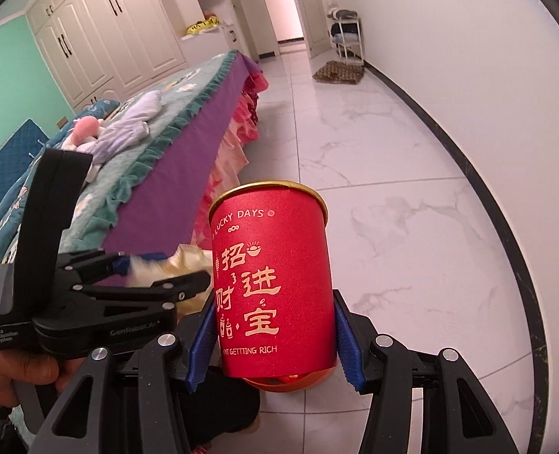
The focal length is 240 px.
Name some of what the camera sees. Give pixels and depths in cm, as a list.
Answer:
- red paper cup [270,278]: 8.8 cm

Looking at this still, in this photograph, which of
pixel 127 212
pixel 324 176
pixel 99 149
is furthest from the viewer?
pixel 324 176

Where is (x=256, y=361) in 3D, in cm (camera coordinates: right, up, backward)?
(-0.8, -4.9, -7.6)

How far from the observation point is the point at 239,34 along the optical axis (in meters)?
1.89

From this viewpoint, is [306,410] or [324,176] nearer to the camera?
[306,410]

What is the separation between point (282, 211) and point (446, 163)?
1171 mm

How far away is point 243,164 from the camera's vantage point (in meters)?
0.91

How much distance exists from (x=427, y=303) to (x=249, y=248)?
2.298ft

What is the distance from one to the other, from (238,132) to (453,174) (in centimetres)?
98.6

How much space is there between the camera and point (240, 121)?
93.6 cm

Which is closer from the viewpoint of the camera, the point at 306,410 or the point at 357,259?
the point at 306,410

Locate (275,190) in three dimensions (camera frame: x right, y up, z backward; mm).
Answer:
(-2, 16, -104)

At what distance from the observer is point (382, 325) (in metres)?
0.58

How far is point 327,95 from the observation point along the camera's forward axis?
1.54 meters

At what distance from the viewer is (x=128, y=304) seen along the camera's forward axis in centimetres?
11.1

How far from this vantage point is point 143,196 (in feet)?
1.23

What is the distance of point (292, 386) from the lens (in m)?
0.33

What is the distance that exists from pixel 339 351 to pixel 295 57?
11.416 feet
